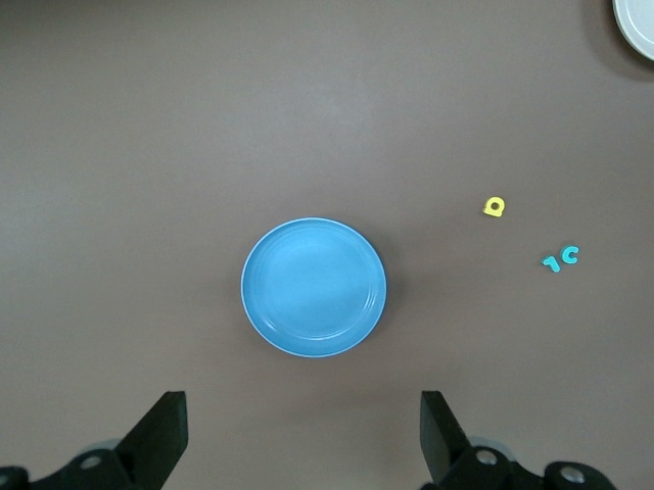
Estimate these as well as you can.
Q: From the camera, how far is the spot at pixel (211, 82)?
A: 514 mm
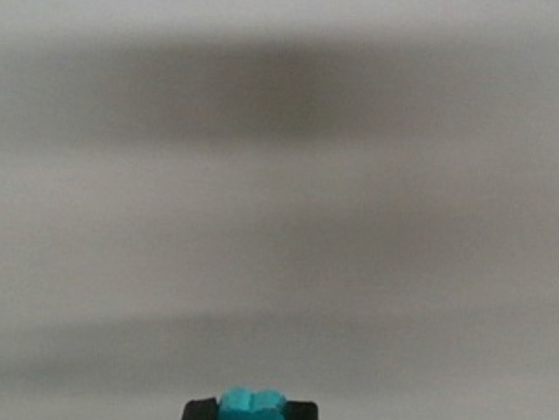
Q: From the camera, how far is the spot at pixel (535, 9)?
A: 184 mm
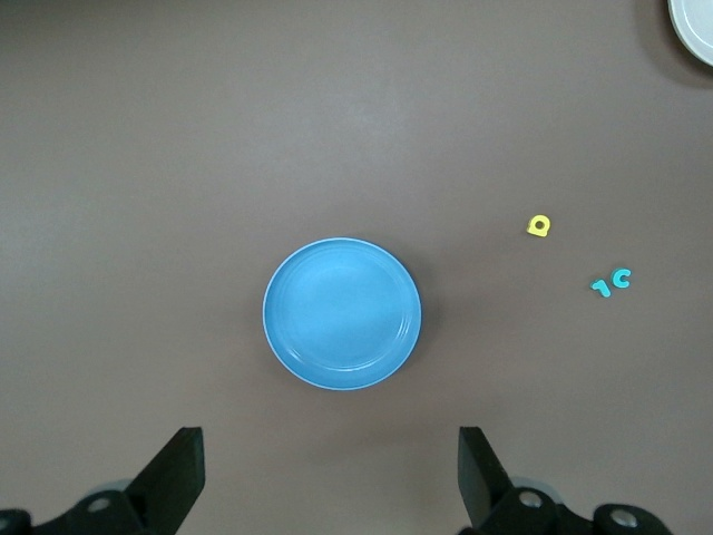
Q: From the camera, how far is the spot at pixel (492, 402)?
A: 585 mm
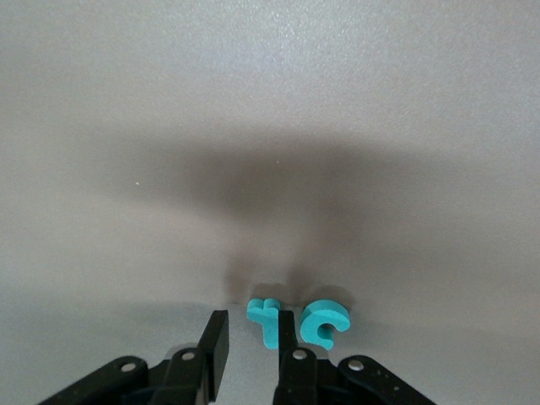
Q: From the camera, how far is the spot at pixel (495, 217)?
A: 146 mm
